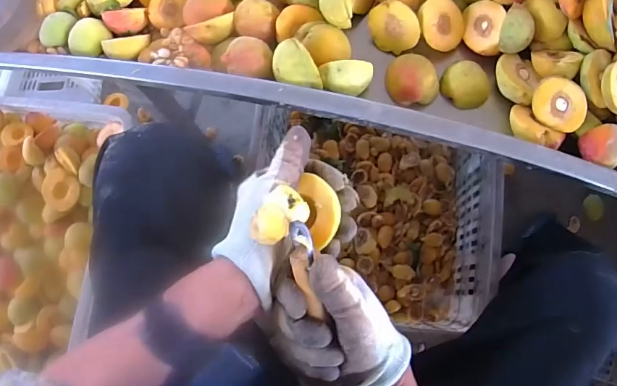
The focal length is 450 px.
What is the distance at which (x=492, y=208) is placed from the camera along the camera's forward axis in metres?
0.568

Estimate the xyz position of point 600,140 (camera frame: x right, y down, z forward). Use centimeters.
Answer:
(31.1, -5.5, 39.1)

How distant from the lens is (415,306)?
0.683 m

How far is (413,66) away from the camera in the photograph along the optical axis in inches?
17.96

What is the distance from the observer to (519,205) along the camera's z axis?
852 mm

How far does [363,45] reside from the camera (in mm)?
511

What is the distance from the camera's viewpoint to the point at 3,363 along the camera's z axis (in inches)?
22.14

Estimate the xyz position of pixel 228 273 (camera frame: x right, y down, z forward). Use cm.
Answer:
(-5.8, 5.9, 32.1)

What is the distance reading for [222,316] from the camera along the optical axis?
1.060 feet

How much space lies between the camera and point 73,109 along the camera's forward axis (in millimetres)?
634

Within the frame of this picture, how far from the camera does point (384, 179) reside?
752 millimetres
